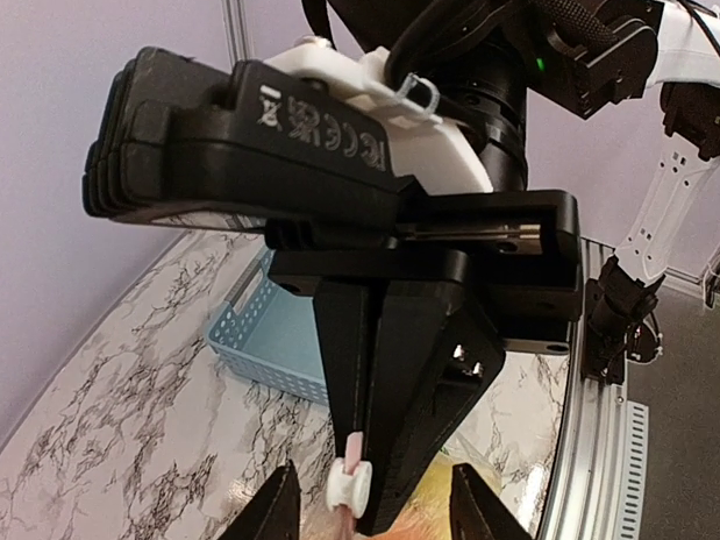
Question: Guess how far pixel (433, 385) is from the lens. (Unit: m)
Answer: approx. 0.10m

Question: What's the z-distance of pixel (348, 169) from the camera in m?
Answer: approx. 0.06m

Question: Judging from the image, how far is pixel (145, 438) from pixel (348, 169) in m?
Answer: approx. 0.52m

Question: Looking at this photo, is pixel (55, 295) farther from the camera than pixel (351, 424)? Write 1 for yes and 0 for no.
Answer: 1

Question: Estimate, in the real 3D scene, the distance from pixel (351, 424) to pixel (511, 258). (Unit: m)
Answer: approx. 0.06m

